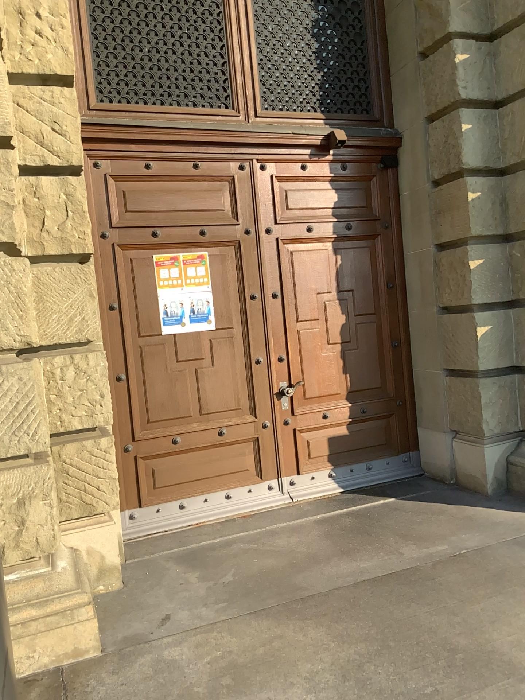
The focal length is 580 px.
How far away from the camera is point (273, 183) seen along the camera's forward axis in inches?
182

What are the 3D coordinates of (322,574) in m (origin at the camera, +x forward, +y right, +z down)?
(3.37, 0.36, 1.35)

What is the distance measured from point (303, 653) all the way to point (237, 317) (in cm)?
259

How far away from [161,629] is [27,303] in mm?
1748

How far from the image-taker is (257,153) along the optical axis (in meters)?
4.60

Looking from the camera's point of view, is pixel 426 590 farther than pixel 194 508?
No

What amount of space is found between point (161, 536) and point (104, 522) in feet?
2.36

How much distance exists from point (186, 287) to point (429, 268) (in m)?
2.02

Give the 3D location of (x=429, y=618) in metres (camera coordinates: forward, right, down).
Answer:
(2.82, 0.82, 1.34)

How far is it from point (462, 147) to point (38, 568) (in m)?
4.03

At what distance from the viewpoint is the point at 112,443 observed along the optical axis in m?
3.52

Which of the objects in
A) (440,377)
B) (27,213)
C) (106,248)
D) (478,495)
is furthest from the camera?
(440,377)

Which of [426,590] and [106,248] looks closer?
[426,590]

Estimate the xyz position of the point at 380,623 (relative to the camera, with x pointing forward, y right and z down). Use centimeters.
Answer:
(281, 57, 136)

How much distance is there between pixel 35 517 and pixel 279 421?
2289 mm

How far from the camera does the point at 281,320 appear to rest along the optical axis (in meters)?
4.72

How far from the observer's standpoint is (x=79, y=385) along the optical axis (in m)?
3.38

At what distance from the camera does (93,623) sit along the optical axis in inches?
110

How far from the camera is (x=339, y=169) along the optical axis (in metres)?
4.83

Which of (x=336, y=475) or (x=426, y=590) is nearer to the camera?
(x=426, y=590)

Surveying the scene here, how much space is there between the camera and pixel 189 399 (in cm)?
450

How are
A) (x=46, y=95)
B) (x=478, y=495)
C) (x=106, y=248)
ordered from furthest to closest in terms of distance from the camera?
(x=478, y=495), (x=106, y=248), (x=46, y=95)

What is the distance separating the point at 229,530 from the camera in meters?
4.12
